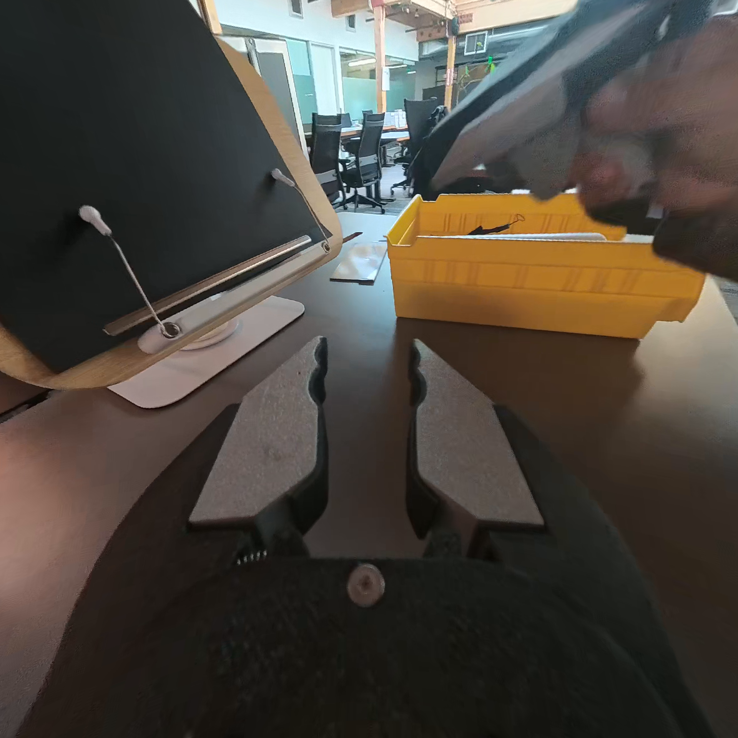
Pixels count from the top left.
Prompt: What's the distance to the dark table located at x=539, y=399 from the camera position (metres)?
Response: 0.268 m, roughly.

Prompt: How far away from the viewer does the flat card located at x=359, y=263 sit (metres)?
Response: Roughly 0.542 m from the viewpoint.

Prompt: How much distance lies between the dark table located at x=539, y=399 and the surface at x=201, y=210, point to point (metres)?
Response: It comes to 0.332 m.

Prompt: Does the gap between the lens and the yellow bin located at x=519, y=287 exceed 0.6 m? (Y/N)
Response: N

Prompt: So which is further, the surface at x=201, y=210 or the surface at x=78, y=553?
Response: The farther one is the surface at x=201, y=210.

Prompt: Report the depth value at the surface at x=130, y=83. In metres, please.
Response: Roughly 0.243 m.

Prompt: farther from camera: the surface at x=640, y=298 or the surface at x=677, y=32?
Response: the surface at x=640, y=298

